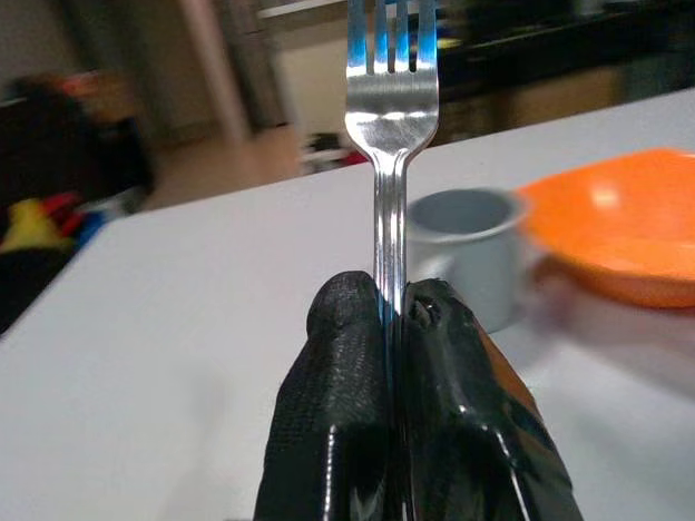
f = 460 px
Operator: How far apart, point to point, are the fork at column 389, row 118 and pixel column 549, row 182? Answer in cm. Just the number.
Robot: 28.7
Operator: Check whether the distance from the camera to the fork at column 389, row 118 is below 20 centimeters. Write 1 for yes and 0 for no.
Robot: 1
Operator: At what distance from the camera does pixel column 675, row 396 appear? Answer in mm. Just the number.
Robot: 244
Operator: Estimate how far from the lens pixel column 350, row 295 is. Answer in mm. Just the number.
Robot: 84
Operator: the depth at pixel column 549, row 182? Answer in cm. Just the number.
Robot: 35.9
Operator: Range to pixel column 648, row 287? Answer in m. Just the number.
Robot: 0.273
